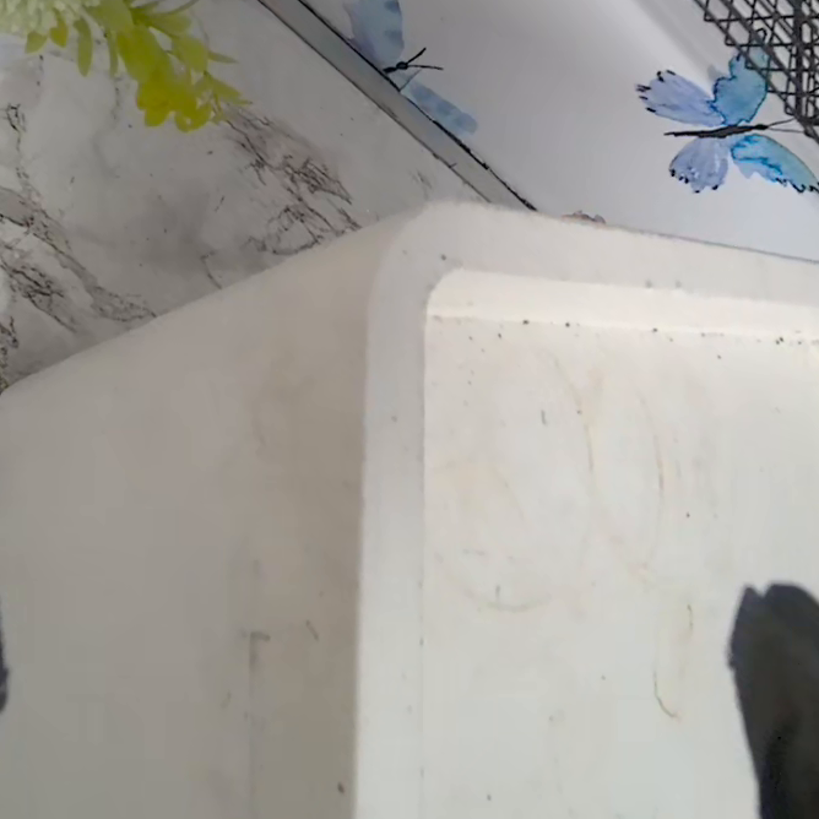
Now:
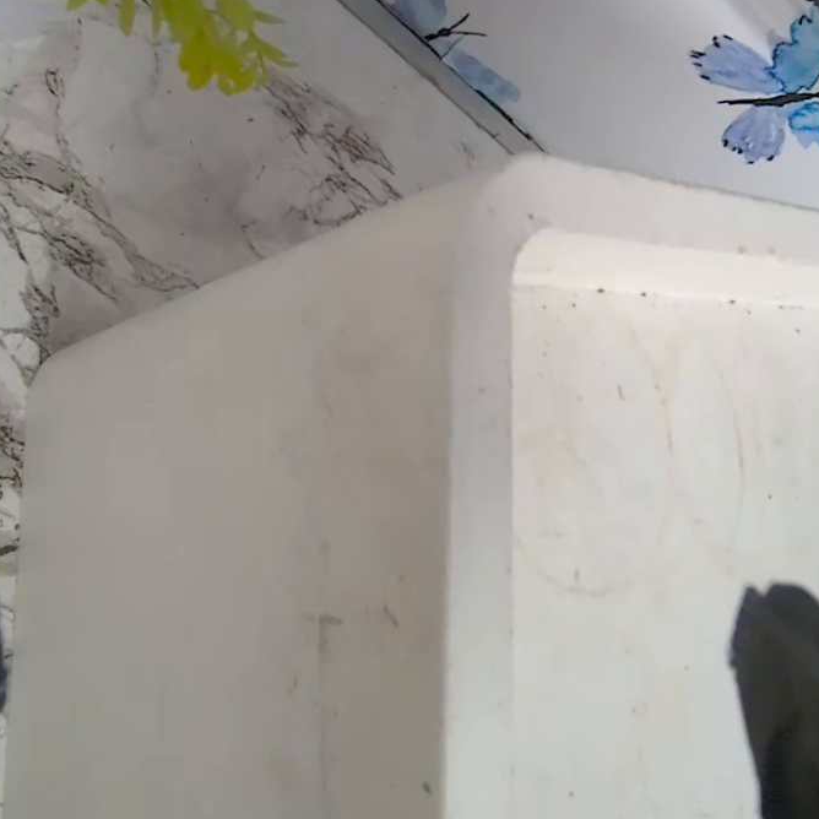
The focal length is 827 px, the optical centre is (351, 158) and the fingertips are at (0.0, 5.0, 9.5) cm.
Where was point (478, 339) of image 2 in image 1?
[392, 371]
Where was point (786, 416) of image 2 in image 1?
[706, 438]
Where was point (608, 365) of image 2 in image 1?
[532, 392]
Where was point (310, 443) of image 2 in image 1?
[243, 470]
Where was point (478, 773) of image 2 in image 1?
[389, 774]
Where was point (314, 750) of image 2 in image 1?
[245, 760]
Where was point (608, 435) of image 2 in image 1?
[531, 458]
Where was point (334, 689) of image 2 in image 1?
[262, 701]
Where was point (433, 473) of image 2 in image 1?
[348, 497]
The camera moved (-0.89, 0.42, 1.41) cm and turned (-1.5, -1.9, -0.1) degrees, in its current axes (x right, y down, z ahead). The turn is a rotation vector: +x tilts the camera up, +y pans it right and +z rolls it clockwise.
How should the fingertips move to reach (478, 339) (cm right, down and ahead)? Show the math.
Match in image 1: (392, 371)
Lens distortion: small
With the camera's turn undone = (392, 371) rotated by (1.5, 1.9, 0.1) degrees = (419, 349)
Disparity in x = 419 - 478 = -59 px
Pixels from centre = 419 - 351 = 68 px
Depth = (focal length * move right - pixels from centre * move ahead) / disparity = (827 * (-0.89) - 68 * 1.41) / (-59) = (-736.03 - 95.88) / (-59) = -831.91 / (-59) = 14.1 cm
Right of the camera ≈ 2.2 cm
Down from the camera ≈ 2.9 cm
From the fingertips = (right, down, depth) - fingertips = (2.2, 2.9, 14.1) - (0.0, 5.0, 9.5) = (2.2, -2.1, 4.6) cm
Between the fingers? no
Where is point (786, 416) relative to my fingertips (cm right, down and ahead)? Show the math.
Match in image 1: (706, 438)
Lens distortion: small
With the camera's turn undone = (706, 438) rotated by (1.5, 1.9, 0.1) degrees = (735, 419)
Disparity in x = 735 - 786 = -51 px
Pixels from centre = 735 - 351 = 384 px
Depth = (focal length * move right - pixels from centre * move ahead) / disparity = (827 * (-0.89) - 384 * 1.41) / (-51) = (-736.03 - 541.44) / (-51) = -1277.47 / (-51) = 25.0 cm
Right of the camera ≈ 13.1 cm
Down from the camera ≈ 7.3 cm
From the fingertips = (right, down, depth) - fingertips = (13.1, 7.3, 25.0) - (0.0, 5.0, 9.5) = (13.1, 2.3, 15.5) cm
Between the fingers? no
